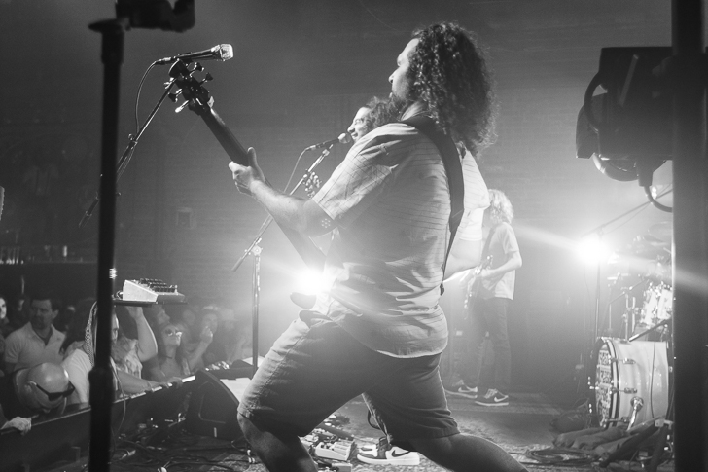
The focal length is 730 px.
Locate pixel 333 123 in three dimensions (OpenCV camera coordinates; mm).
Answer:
(-275, -1452, 9441)

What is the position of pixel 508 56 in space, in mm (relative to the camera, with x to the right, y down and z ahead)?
(1855, -2156, 8943)

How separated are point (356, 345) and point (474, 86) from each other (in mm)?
1056

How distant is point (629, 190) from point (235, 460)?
6.09 m

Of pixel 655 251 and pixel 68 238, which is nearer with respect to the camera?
pixel 655 251

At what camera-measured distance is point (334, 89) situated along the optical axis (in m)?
9.44

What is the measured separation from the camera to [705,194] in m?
1.40

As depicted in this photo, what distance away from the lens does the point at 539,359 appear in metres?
8.55

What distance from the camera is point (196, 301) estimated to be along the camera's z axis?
894 centimetres

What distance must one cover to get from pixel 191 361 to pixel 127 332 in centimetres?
93

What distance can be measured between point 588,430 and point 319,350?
371 centimetres

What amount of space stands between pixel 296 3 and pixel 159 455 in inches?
237

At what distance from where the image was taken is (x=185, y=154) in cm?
974

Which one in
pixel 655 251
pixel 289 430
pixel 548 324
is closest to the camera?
pixel 289 430

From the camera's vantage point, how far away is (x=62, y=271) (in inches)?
359

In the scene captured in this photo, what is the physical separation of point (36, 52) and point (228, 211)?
339cm

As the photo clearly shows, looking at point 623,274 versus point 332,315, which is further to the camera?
point 623,274

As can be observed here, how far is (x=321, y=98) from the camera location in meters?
9.48

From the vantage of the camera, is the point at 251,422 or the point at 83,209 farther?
the point at 83,209

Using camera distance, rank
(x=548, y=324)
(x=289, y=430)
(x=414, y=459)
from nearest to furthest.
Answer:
(x=289, y=430), (x=414, y=459), (x=548, y=324)

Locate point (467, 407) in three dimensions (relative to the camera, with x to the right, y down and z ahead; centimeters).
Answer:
(109, 166, 705)

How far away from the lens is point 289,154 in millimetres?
9478

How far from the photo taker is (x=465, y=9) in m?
8.54
